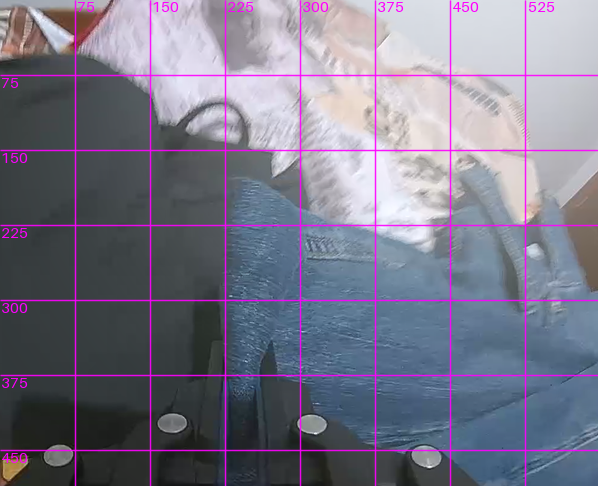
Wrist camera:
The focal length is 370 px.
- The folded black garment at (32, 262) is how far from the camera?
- Roughly 13.6 cm.
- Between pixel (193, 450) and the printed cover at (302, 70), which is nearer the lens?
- Pixel (193, 450).
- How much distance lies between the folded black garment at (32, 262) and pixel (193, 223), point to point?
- Roughly 10.3 cm.
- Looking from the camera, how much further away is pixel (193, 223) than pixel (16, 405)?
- Roughly 11.5 cm.
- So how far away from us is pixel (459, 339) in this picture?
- Roughly 17.6 cm.
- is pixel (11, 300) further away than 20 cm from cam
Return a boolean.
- False
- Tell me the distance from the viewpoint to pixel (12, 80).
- Roughly 16.3 cm.
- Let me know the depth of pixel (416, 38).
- Roughly 117.8 cm.
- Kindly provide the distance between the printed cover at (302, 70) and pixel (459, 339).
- Roughly 30.7 cm.
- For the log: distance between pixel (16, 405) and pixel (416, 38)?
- Roughly 146.6 cm.
